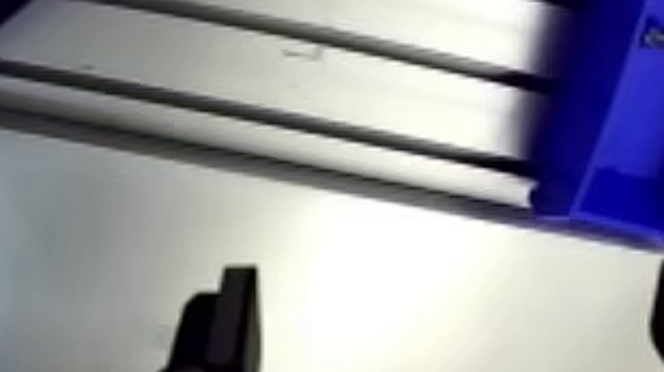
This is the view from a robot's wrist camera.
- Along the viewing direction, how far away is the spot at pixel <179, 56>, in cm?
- 43.3cm or so.
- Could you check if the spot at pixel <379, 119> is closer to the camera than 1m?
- Yes.
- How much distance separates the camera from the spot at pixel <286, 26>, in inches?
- Close to 17.1in.
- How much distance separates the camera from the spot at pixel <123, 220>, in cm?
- Estimated at 45.7cm.
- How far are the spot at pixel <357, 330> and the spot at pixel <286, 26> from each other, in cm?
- About 18.4cm apart.
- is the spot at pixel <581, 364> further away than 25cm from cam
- Yes.
